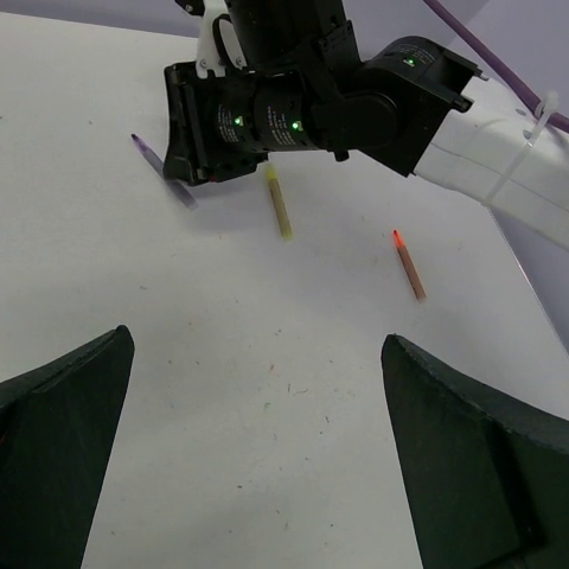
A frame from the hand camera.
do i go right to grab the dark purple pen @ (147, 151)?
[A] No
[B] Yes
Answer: A
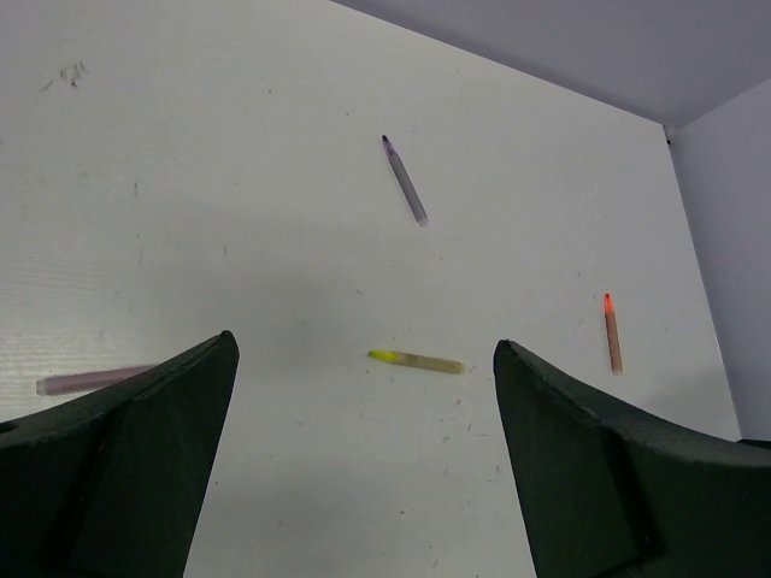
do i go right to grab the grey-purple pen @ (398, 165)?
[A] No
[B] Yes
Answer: B
